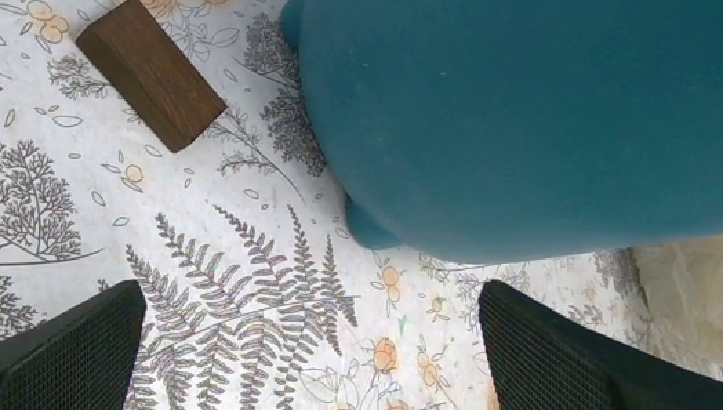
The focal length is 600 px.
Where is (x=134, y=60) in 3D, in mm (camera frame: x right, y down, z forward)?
(-91, -58, 231)

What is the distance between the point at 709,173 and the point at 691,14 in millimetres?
53

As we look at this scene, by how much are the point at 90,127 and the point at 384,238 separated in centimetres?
15.4

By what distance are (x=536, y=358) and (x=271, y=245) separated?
18.1 cm

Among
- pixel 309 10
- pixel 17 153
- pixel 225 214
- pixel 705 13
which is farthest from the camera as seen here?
pixel 309 10

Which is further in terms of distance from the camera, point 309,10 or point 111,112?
point 309,10

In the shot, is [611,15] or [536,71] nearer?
[611,15]

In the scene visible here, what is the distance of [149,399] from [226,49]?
0.546ft

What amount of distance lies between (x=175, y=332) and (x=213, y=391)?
0.029 meters

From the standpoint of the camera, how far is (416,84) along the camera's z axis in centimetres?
24.1

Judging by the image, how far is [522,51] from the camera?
210 mm

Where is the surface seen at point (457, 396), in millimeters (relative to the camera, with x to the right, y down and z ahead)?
(56, 113, 352)

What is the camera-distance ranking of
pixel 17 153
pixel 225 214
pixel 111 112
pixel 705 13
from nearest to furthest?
pixel 705 13, pixel 17 153, pixel 111 112, pixel 225 214

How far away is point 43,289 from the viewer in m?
0.198

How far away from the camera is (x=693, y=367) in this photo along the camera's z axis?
0.638 m

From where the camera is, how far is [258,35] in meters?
0.307

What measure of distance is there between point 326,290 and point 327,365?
3.6 centimetres

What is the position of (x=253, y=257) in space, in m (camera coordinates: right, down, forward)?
(-0.050, 0.024, 0.268)

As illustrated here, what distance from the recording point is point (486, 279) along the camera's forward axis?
40.7cm

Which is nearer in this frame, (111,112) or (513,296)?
(513,296)

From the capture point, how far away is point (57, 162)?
0.213 meters

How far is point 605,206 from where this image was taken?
0.226 m

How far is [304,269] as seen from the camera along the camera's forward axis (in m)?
0.289
